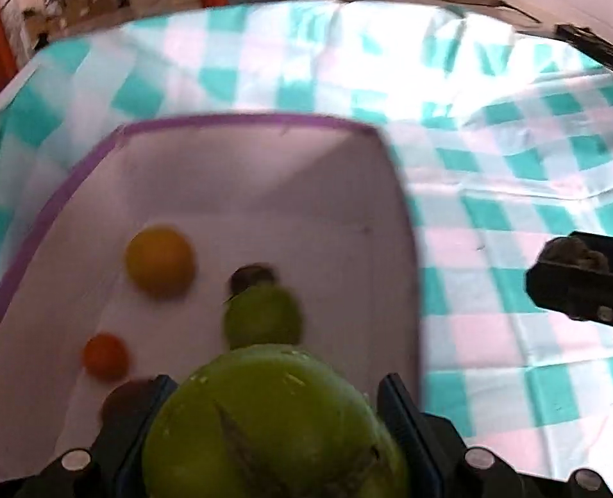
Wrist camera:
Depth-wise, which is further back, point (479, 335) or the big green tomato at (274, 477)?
point (479, 335)

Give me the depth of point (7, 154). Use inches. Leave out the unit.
10.0

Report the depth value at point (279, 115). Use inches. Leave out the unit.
13.4

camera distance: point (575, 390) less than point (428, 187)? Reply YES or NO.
YES.

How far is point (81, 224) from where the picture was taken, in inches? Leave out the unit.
11.5

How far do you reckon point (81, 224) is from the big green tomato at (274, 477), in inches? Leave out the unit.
11.7

